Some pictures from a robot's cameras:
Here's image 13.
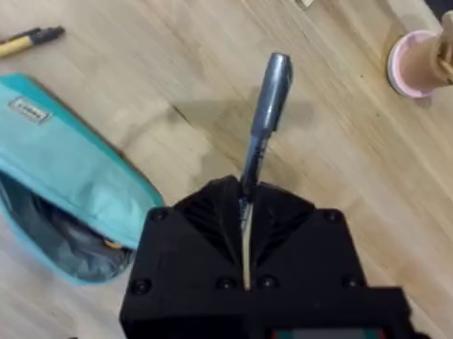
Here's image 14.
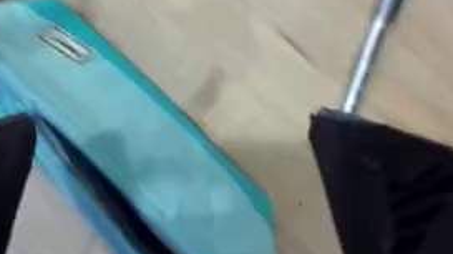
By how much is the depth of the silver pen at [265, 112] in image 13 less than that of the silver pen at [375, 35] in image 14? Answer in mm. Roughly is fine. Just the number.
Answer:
214
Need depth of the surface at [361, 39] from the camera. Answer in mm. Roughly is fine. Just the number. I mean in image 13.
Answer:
413
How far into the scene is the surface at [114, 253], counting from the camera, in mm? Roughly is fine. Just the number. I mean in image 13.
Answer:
374
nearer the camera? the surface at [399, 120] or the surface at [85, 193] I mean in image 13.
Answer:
surface at [85, 193]
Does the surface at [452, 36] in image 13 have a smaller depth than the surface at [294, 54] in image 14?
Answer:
Yes.
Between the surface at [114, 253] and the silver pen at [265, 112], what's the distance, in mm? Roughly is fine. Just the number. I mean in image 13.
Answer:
261
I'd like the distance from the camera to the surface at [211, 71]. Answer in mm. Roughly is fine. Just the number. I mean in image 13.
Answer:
397
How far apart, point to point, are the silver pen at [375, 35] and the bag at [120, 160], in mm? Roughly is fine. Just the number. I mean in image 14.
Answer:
191
